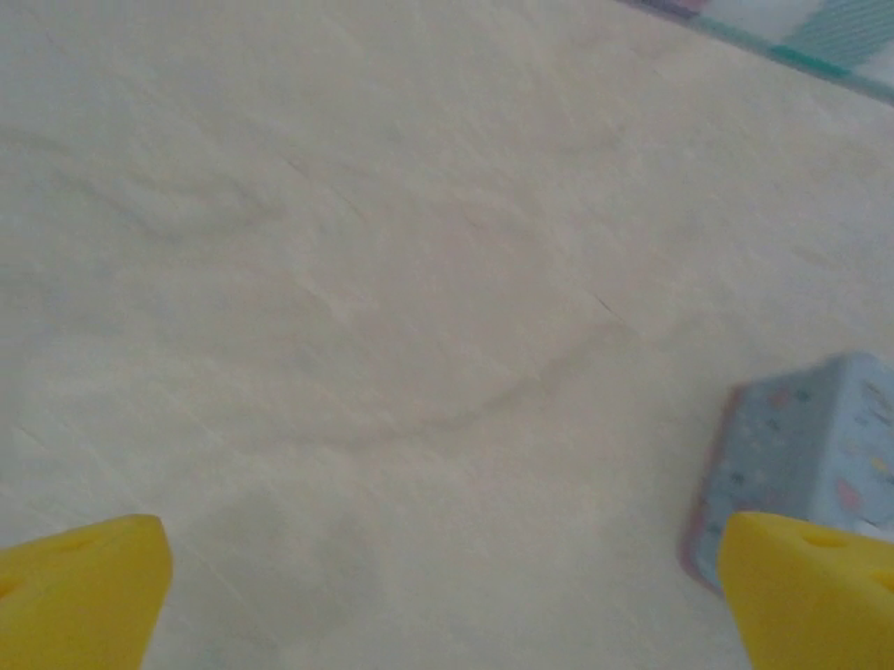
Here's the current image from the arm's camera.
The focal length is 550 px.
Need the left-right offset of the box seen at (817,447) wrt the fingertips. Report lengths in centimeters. Right by 17.5 centimetres
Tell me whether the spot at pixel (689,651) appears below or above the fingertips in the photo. Below
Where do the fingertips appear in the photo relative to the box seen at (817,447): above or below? Below
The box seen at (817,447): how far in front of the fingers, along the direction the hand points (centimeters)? 13.5 centimetres
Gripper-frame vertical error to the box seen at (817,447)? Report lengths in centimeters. Down by 8.4 centimetres
